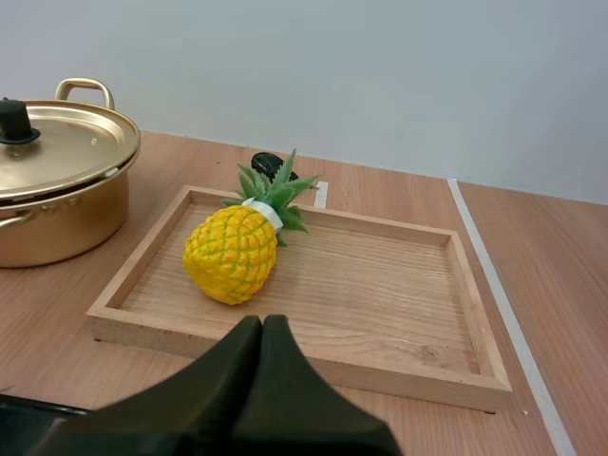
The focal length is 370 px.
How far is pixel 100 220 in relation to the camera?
0.950 ft

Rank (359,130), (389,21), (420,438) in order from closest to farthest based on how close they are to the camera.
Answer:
(420,438) < (389,21) < (359,130)

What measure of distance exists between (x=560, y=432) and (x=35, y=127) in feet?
1.449

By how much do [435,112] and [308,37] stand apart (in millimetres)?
170

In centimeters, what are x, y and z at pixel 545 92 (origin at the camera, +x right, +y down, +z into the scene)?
(26.7, -15.5, 40.6)

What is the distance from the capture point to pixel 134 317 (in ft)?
0.745

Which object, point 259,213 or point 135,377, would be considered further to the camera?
point 259,213

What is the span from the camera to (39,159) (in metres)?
0.262

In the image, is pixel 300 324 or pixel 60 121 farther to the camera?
pixel 60 121

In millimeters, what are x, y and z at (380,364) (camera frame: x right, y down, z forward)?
(45, 81, 224)

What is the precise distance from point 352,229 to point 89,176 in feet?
0.713

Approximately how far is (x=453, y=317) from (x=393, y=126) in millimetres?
259

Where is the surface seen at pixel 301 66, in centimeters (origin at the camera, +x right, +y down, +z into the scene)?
(-0.5, -18.9, 42.0)

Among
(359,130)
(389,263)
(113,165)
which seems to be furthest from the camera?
(359,130)

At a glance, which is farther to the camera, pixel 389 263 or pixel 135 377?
pixel 389 263

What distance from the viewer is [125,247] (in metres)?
0.309

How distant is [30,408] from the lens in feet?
0.642

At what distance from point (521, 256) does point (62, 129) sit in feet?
1.431

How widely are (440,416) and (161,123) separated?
0.453m

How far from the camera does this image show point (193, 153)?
1.491 feet

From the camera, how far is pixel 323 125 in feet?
1.504

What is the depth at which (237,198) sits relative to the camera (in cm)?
34.5

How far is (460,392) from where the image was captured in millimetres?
224
